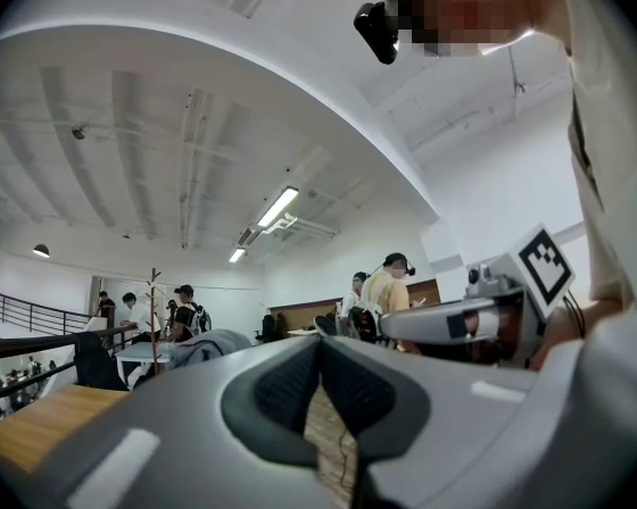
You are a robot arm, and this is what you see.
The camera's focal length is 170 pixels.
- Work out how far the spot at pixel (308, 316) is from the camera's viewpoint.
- 4.20 m
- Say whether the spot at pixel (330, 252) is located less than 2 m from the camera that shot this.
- no
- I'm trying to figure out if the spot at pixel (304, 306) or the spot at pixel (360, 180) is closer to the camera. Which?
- the spot at pixel (360, 180)
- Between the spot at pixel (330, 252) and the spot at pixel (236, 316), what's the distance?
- 4.02 m
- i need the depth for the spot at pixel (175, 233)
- 4.24 m
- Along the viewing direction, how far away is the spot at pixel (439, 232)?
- 2.01 m
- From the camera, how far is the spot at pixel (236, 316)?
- 5.32 m
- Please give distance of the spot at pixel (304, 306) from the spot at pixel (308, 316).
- 0.30 m
